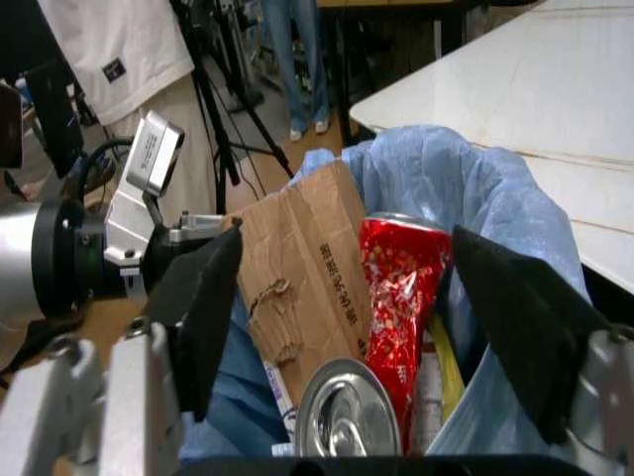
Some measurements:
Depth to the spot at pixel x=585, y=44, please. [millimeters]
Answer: 452 mm
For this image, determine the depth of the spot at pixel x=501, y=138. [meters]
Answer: 0.365 m
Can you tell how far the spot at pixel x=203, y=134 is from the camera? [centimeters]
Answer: 91.2 cm
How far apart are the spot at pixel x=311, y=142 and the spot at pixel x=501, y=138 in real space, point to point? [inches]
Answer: 83.3 in
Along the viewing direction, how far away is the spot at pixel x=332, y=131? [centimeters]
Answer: 248.1 cm
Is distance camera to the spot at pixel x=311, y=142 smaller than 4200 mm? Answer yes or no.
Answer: yes
